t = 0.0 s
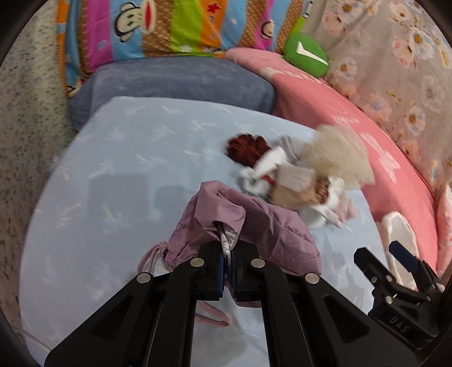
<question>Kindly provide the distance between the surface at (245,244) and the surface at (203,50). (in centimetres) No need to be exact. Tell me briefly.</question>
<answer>I get 96 cm.</answer>
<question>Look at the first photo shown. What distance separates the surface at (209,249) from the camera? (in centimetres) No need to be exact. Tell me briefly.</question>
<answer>Around 9 cm.</answer>
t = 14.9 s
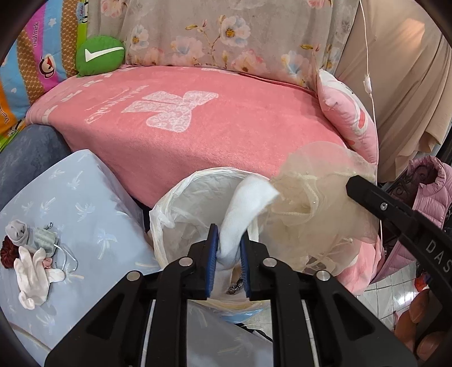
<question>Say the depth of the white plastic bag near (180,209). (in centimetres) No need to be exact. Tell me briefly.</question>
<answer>It's about 31 cm away.</answer>
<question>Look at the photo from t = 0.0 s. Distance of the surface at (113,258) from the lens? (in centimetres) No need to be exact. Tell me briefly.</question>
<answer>Around 15 cm.</answer>
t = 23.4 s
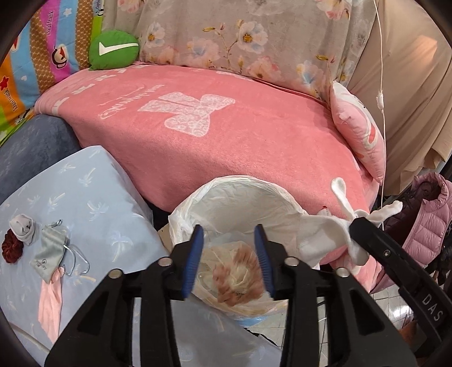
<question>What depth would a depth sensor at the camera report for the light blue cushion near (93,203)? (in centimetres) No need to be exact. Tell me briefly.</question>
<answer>I'd estimate 24 cm.</answer>
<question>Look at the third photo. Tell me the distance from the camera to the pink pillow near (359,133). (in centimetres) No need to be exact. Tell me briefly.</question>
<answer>46 cm or so.</answer>
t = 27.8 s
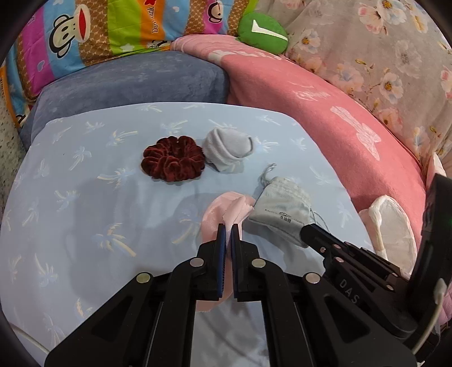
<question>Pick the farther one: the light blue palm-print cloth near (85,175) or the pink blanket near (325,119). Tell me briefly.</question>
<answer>The more distant is the pink blanket.</answer>
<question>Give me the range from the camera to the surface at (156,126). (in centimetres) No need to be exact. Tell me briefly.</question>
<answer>Somewhere near 26 cm.</answer>
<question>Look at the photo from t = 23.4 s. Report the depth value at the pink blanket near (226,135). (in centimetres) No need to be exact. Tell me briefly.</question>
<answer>I'd estimate 38 cm.</answer>
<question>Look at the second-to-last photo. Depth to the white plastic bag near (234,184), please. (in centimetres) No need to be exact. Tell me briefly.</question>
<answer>Its depth is about 34 cm.</answer>
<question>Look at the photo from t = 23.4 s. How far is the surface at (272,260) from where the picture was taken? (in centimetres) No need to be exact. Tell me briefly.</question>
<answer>It's roughly 8 cm from the lens.</answer>
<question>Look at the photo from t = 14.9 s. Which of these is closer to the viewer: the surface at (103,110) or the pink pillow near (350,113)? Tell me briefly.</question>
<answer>The surface at (103,110) is closer.</answer>
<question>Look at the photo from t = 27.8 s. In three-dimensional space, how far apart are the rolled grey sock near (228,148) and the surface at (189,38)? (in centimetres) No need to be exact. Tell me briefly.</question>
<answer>Around 83 cm.</answer>
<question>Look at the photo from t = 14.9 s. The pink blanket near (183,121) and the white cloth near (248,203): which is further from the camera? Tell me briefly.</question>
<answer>The pink blanket sits farther back.</answer>
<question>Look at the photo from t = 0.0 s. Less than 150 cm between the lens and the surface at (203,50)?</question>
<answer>Yes.</answer>
